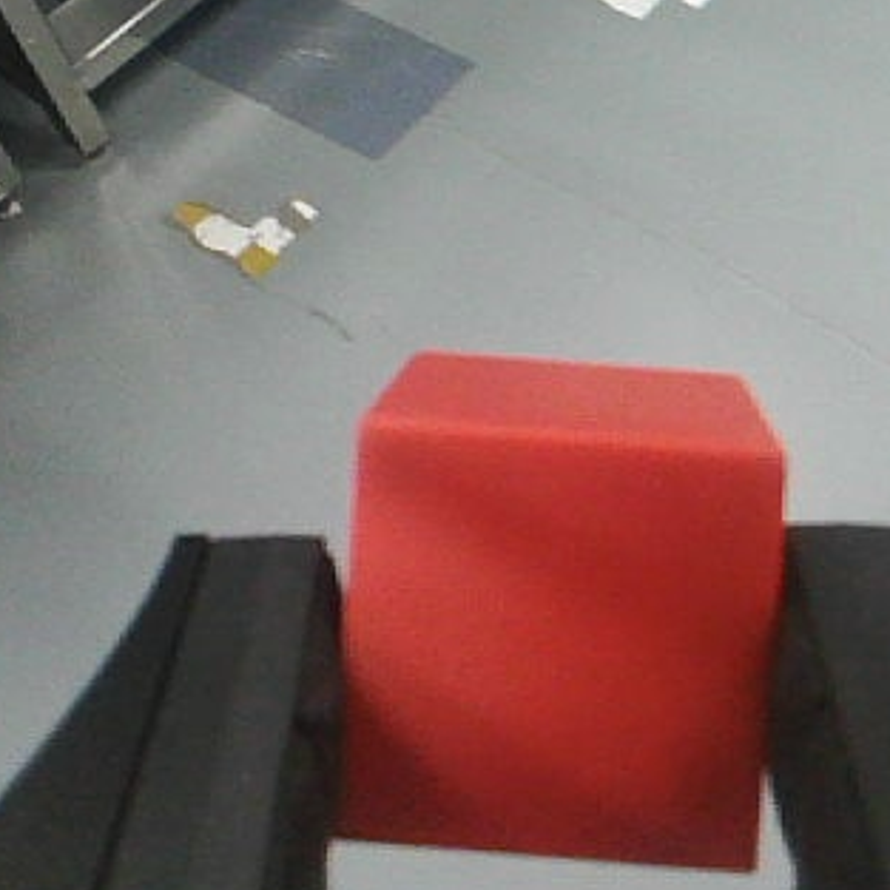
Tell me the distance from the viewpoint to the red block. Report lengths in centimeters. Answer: about 10.2 centimeters
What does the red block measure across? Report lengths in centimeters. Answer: about 3.1 centimeters
